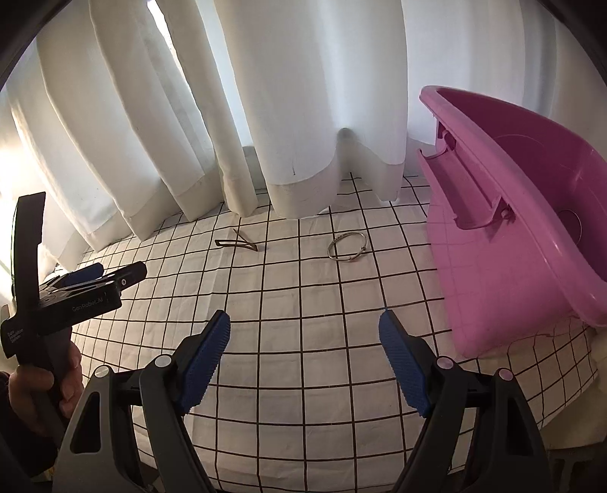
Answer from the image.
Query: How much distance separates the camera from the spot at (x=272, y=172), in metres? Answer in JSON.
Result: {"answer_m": 0.279}
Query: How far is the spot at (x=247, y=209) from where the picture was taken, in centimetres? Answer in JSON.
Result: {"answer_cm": 35.8}
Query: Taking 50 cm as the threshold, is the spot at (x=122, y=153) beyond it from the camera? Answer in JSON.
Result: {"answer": false}
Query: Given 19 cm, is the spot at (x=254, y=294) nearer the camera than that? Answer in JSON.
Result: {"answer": false}
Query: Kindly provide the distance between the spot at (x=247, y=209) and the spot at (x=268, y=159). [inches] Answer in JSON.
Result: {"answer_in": 4.4}
